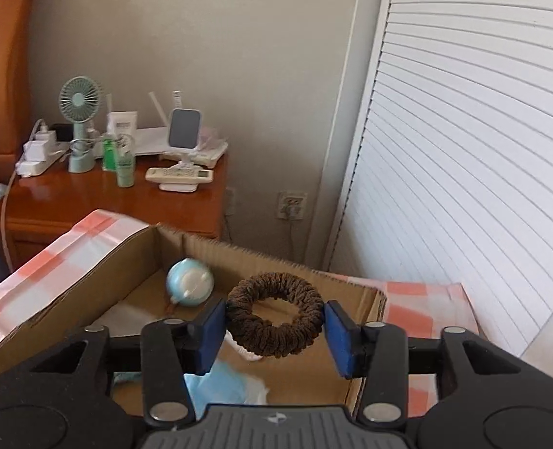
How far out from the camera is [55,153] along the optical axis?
68.7 cm

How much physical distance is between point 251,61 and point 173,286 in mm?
677

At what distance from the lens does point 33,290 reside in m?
0.342

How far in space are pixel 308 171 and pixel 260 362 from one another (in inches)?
29.61

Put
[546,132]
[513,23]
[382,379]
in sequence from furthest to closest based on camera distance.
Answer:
[513,23]
[546,132]
[382,379]

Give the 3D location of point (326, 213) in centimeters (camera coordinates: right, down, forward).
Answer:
(14.6, -3.1, 105.8)

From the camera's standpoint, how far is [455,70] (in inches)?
18.71

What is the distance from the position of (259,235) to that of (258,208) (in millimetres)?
93

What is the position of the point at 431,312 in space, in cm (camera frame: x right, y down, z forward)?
(18.4, 10.5, 39.5)

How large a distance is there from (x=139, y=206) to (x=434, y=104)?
550 millimetres

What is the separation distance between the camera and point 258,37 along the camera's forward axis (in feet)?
2.610

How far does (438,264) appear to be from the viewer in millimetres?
520

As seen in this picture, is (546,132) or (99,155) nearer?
(546,132)

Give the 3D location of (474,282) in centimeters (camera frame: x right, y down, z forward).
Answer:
(26.3, 7.7, 42.7)

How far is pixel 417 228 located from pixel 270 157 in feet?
1.627

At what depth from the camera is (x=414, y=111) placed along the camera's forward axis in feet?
2.021

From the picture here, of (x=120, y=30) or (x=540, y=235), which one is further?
(x=120, y=30)

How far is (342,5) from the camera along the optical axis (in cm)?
75.9

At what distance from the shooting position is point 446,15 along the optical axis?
18.97 inches

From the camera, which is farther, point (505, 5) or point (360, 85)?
point (360, 85)

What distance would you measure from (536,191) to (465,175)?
145 mm

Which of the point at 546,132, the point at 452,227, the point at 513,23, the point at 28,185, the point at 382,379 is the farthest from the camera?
the point at 28,185

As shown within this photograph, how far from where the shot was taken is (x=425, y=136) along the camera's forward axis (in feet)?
1.884
